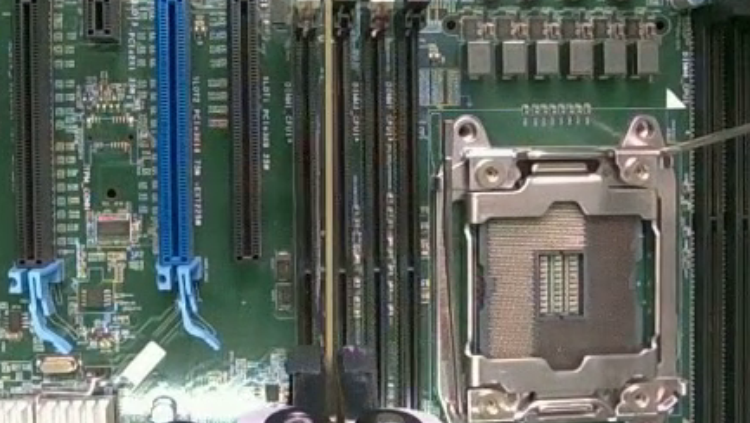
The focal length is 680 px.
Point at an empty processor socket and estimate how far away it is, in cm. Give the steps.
Position in the image: (553, 278)
Edge pixels: (560, 421), (563, 149)
Apparent size = √((563 - 560)² + (421 - 149)²) = 272 px
True size ≈ 8.3 cm
Depth = focal length · true size / apparent size = 680 · 8.3 / 272 = 20.8 cm
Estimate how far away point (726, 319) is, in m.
0.21
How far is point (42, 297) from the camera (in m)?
0.19
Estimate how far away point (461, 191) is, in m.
0.21
